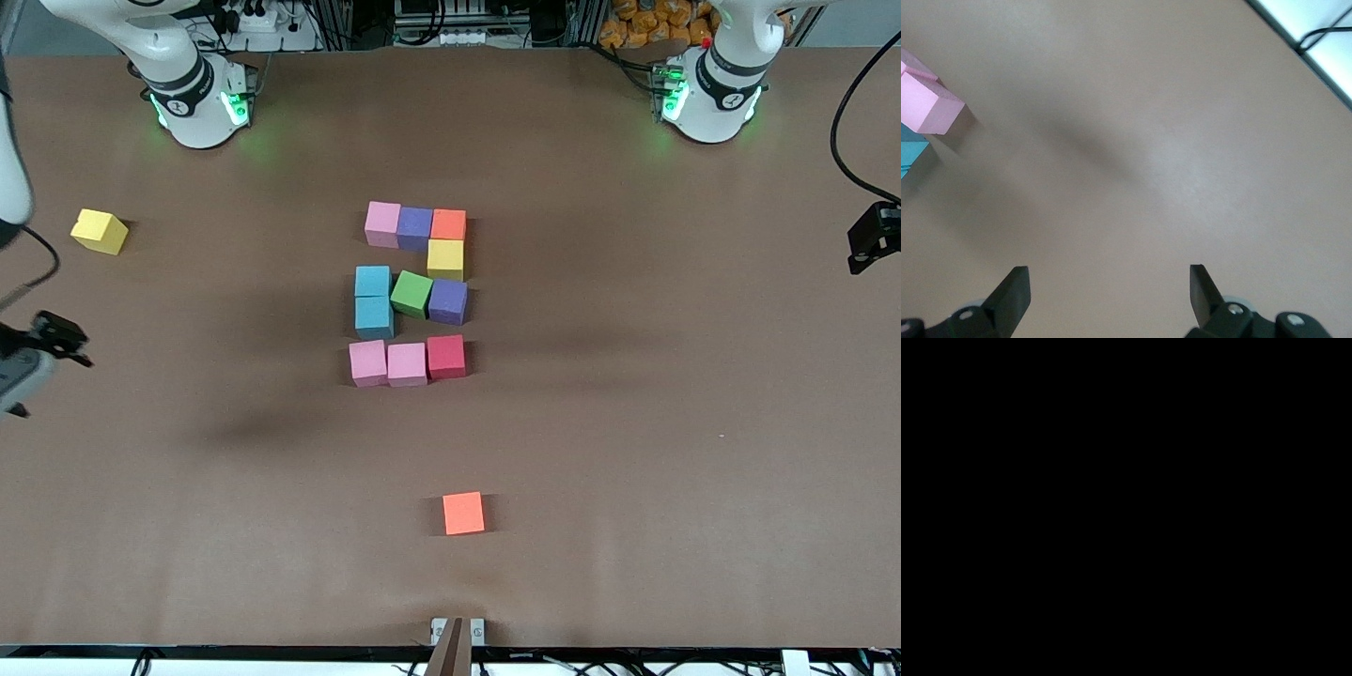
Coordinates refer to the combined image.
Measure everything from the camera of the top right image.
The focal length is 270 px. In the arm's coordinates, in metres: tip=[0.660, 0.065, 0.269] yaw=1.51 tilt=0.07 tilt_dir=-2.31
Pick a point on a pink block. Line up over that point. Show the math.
Pink block: at (930, 105)
Going straight down, the gripper lands at: (1129, 195)
Gap right in the picture ~ -0.269 m
Gap up in the picture ~ 0.138 m
Picture right, in the arm's axes = (cos(yaw), sin(yaw)) = (cos(1.51), sin(1.51)) = (0.061, 0.998)
Picture up, in the arm's axes = (-sin(yaw), cos(yaw)) = (-0.998, 0.061)
Move = gap right * picture right + gap up * picture up = -0.269 * (0.061, 0.998) + 0.138 * (-0.998, 0.061) = (-0.154, -0.260) m
Goal = tip + move = (0.660, 0.065) + (-0.154, -0.260) = (0.506, -0.195) m
Distance to move = sqrt((-0.154)**2 + (-0.260)**2) = 0.302 m
Lined up already (within 0.02 m)? 0.302 >= 0.02, so no
